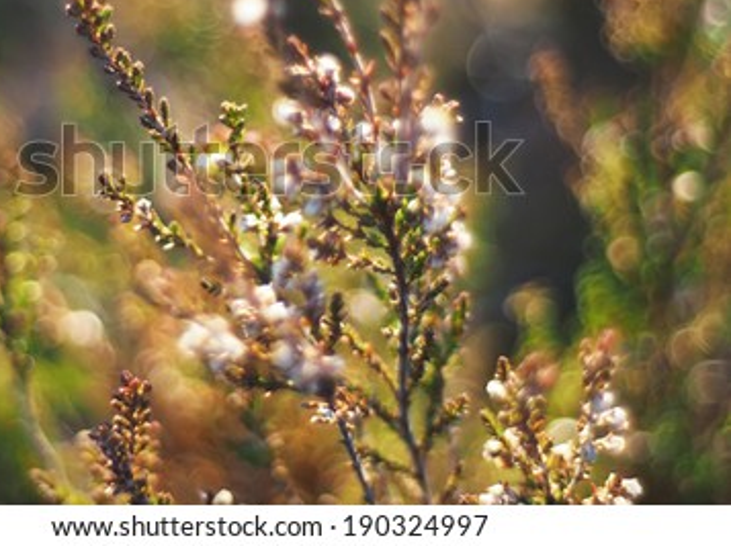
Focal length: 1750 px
In the actual world, the heather stem at x=406, y=362 is how far from the clustered blossom at x=543, y=446?
0.019 m
The clustered blossom at x=543, y=446 — how wide is it in reality?
0.019 m
Estimate depth: the white flower at x=211, y=342.
0.207 m
